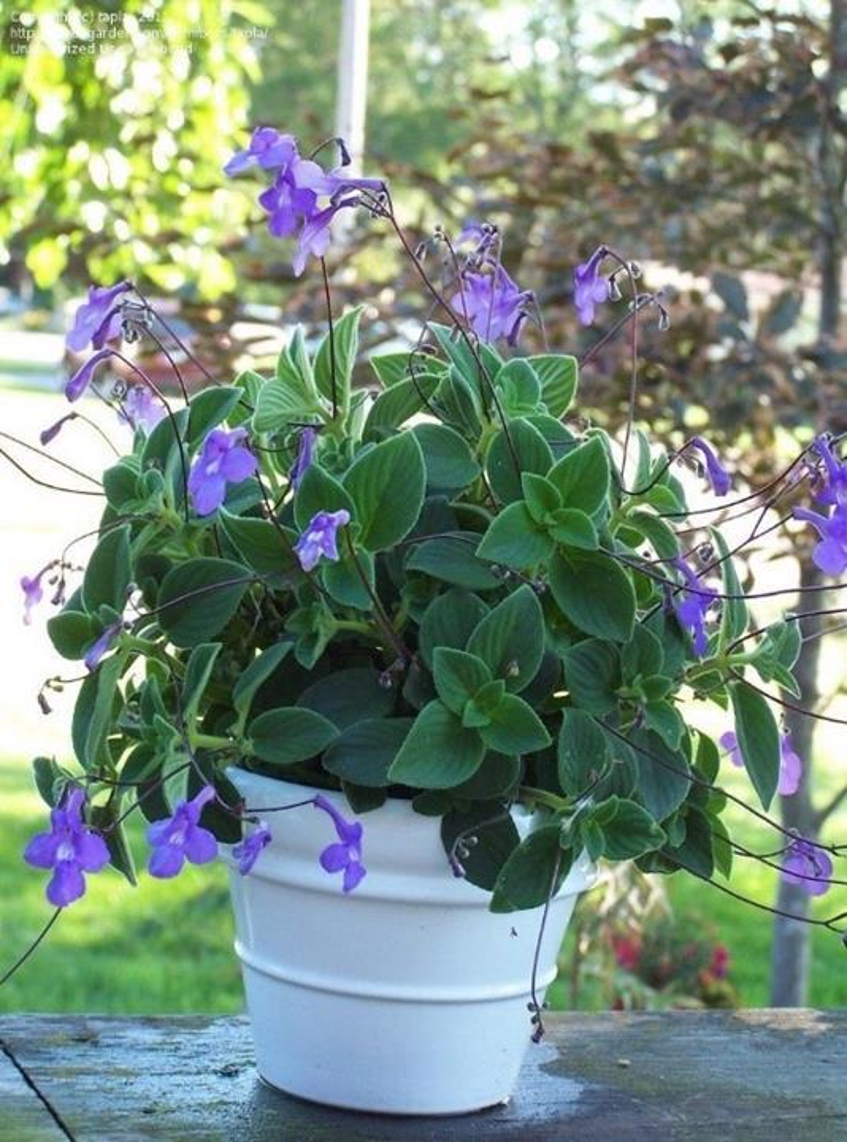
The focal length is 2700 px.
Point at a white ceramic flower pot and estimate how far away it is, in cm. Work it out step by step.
Pixel: (383, 966)
Opposite edges: (230, 776), (516, 1077)
Size in pixels = √((516 - 230)² + (1077 - 776)²) = 415 px
Physical size ≈ 18.2 cm
Depth = focal length × physical size / size in pixels = 2700 × 18.2 / 415 = 118.4 cm
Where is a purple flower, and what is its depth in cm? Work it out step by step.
Pixel: (67, 850)
Opposite edges: (62, 906), (73, 785)
Size in pixels = √((73 - 62)² + (906 - 785)²) = 121 px
Physical size ≈ 4.9 cm
Depth = focal length × physical size / size in pixels = 2700 × 4.9 / 121 = 109.3 cm
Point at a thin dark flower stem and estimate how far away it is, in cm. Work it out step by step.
Pixel: (459, 330)
Opposite edges: (386, 191), (519, 473)
Size in pixels = √((519 - 386)² + (473 - 191)²) = 312 px
Physical size ≈ 13.7 cm
Depth = focal length × physical size / size in pixels = 2700 × 13.7 / 312 = 118.6 cm
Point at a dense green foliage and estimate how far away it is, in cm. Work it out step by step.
Pixel: (417, 620)
Opposite edges: (94, 551), (792, 684)
Size in pixels = √((792 - 94)² + (684 - 551)²) = 711 px
Physical size ≈ 30.4 cm
Depth = focal length × physical size / size in pixels = 2700 × 30.4 / 711 = 115.4 cm
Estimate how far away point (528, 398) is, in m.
1.211
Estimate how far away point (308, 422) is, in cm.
119.4
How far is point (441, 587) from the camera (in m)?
1.170
